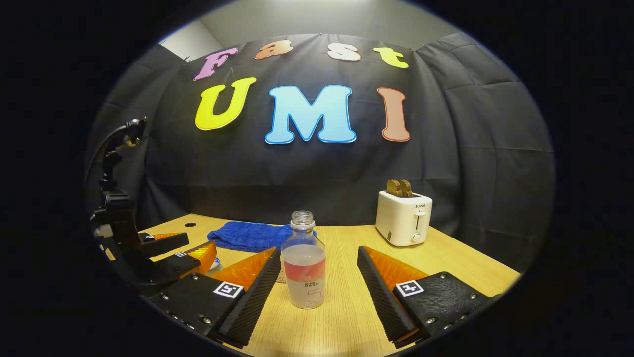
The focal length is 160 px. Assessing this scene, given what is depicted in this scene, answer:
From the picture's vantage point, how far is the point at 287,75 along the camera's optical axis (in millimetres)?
543

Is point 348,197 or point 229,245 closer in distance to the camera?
point 229,245

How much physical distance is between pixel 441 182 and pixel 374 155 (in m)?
0.361

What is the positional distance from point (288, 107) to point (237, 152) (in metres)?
0.285

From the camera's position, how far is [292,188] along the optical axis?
0.574 meters

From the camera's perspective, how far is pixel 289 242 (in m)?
0.178

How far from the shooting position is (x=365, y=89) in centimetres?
54.8

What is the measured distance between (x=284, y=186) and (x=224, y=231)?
0.281 metres

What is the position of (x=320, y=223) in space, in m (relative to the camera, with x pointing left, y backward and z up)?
(-0.008, -0.588, -0.176)

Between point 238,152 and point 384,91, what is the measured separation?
0.686 m

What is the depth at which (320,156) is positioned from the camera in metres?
0.562

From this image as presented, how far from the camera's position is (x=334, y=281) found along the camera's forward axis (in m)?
0.257

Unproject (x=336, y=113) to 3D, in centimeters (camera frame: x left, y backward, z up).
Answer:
(-6.7, -54.9, 30.1)

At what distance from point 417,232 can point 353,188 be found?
0.958ft

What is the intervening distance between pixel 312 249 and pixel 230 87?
83.9 cm

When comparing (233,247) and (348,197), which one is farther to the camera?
(348,197)

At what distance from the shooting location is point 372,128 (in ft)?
1.823

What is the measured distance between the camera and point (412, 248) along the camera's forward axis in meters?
0.353

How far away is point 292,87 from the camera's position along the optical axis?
0.543 meters

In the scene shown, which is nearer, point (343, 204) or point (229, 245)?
point (229, 245)

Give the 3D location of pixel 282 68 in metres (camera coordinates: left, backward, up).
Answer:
(0.171, -0.542, 0.610)
